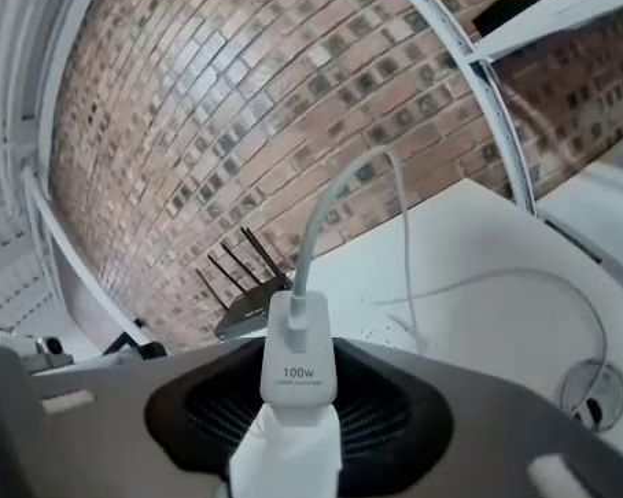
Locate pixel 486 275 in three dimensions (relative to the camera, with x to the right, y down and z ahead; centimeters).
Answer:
(23.3, 3.7, 23.1)

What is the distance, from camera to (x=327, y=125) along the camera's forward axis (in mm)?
462

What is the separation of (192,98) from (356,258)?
26.14 inches

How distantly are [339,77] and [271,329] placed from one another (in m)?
0.541

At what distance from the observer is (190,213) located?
69.2 cm

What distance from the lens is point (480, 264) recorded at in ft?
0.818

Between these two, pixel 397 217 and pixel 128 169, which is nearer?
pixel 397 217

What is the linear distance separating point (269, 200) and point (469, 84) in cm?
59.2

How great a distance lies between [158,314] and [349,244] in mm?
1381

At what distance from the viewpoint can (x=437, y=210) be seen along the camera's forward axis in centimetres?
42.9

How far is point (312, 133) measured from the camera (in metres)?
0.480

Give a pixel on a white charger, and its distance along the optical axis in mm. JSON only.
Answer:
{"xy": [299, 373], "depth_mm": 78}

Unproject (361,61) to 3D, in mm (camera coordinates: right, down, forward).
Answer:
(119, -429, 366)

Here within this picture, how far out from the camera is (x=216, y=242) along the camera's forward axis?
732 millimetres

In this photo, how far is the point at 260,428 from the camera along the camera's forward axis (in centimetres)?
25.8

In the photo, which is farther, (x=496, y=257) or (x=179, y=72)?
(x=179, y=72)

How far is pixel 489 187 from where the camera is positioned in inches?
17.18

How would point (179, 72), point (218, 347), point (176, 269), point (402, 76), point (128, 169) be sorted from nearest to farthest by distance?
point (218, 347) → point (402, 76) → point (179, 72) → point (128, 169) → point (176, 269)
